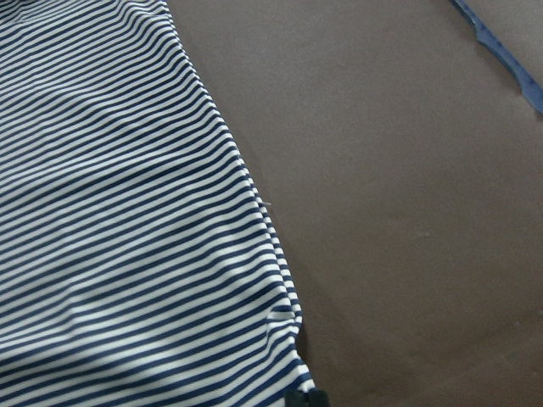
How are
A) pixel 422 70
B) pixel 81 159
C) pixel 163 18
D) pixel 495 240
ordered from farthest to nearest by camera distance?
pixel 163 18 → pixel 81 159 → pixel 422 70 → pixel 495 240

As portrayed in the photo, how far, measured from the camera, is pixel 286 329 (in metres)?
0.181

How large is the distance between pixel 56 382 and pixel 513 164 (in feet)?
0.839

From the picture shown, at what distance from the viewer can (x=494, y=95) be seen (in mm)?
211

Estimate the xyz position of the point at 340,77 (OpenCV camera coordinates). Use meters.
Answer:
(0.040, -0.074, 0.233)

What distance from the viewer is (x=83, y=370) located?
0.196 meters

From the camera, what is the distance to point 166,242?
0.702 ft

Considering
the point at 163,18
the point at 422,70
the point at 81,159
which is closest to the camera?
the point at 422,70

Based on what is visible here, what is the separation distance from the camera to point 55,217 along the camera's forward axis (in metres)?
0.234

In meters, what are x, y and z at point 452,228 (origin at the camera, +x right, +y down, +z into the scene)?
(0.088, 0.013, 0.191)

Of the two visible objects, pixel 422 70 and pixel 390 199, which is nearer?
pixel 390 199

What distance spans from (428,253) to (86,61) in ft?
0.833

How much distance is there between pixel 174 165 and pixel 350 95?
0.111m

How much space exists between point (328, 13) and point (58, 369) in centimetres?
25.7

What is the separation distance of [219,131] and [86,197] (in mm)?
89

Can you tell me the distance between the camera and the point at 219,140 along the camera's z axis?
22.6 cm

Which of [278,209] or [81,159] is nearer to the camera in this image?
[278,209]

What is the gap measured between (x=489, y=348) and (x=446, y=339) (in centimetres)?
1.8

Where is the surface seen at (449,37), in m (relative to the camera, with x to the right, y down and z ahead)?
(0.103, -0.096, 0.229)

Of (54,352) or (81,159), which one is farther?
(81,159)

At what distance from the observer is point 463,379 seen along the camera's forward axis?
169 millimetres

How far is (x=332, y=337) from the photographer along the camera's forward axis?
185mm

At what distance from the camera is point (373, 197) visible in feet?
0.670
